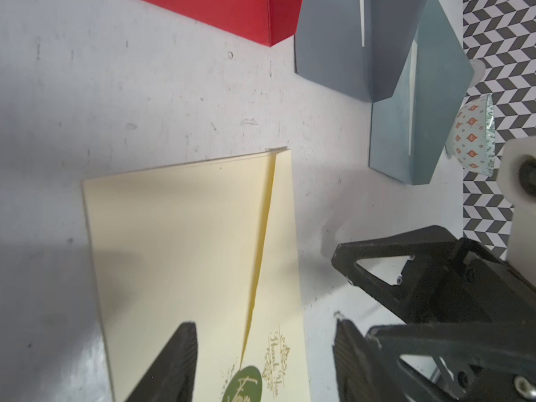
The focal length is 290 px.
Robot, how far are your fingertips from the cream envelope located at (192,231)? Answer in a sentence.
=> Measured from the fingertips, the cream envelope located at (192,231) is 4.9 cm away.
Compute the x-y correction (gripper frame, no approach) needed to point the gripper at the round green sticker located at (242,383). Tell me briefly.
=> Shift 0.6 cm left and 7.5 cm down.
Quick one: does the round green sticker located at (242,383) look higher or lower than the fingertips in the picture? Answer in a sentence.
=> The round green sticker located at (242,383) is lower in the picture.
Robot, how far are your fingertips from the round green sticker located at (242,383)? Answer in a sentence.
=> Measured from the fingertips, the round green sticker located at (242,383) is 7.9 cm away.
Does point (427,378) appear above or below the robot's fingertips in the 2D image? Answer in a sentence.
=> In the 2D image, point (427,378) is below the robot's fingertips.
